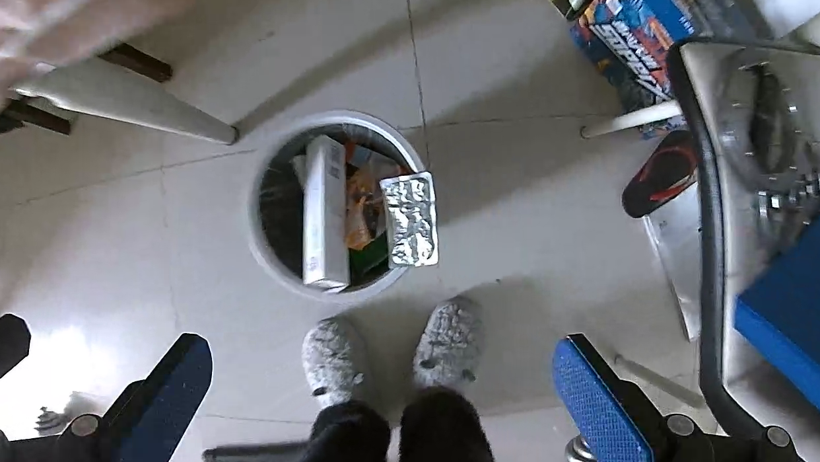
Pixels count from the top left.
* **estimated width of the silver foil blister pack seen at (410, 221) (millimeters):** 63
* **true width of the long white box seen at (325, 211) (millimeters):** 56
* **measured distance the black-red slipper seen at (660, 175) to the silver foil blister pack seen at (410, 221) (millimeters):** 568
